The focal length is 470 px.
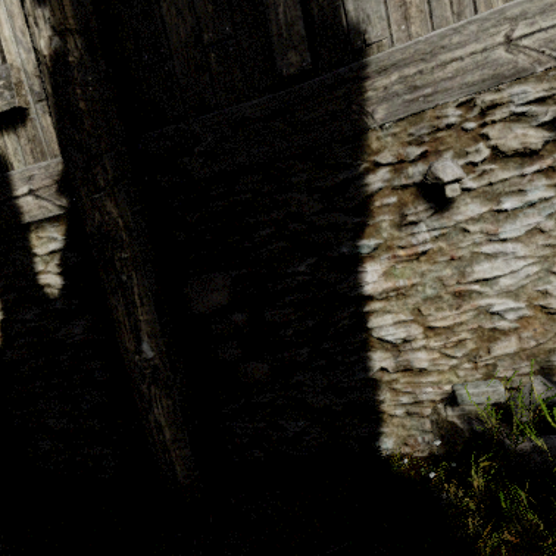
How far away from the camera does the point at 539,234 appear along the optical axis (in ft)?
10.6

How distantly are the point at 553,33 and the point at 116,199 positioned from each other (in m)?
2.90

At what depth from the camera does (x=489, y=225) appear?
328 cm

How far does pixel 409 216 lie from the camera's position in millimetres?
3361

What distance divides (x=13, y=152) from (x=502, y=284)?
12.7 feet

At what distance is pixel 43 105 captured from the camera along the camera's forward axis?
151 inches

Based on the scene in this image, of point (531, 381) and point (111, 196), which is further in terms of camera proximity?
point (111, 196)

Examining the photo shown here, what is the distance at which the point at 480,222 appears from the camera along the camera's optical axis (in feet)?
10.8

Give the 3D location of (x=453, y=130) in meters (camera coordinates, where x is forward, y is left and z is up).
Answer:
(3.24, -1.11, 0.91)

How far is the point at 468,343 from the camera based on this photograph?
3.38 metres

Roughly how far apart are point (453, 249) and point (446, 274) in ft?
0.57

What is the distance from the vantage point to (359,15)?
10.6ft

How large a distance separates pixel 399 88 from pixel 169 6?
1691mm

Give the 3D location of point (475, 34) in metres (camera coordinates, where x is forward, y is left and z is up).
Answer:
(3.13, -1.17, 1.41)

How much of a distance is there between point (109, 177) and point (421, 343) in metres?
2.54

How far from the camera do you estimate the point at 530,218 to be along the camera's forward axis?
3.23 metres

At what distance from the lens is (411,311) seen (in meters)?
3.43

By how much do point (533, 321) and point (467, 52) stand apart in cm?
175

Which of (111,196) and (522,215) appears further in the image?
(111,196)

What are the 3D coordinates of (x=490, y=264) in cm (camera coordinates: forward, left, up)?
(331, -143, 6)
